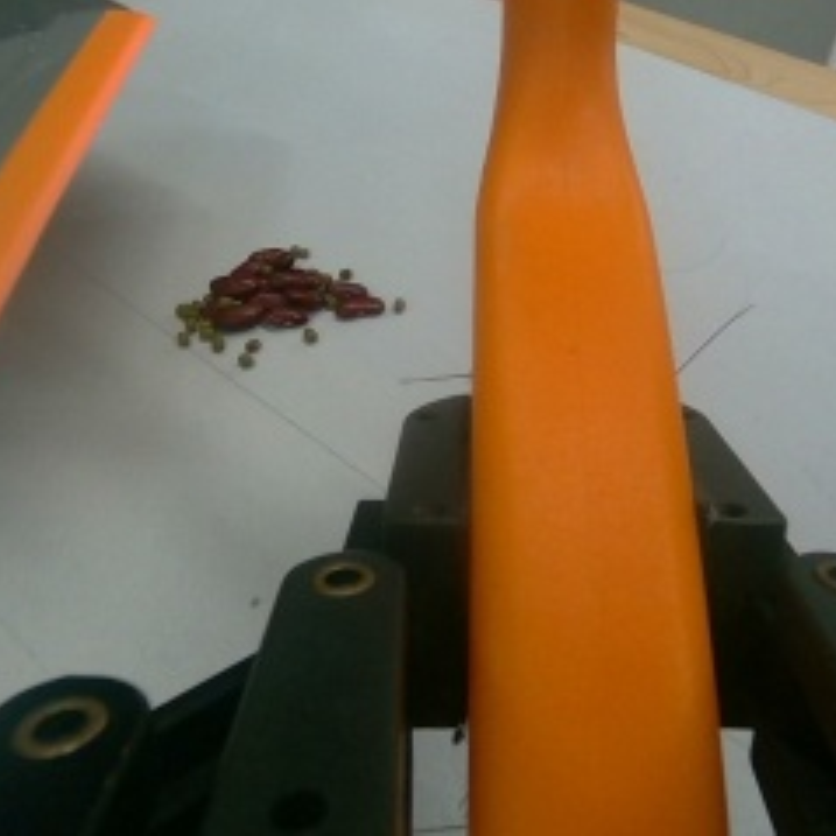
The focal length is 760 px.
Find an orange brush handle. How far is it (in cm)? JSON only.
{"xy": [592, 718], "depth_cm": 6.6}
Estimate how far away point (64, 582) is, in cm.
19.8
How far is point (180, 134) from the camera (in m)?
0.339
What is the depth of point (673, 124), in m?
0.361
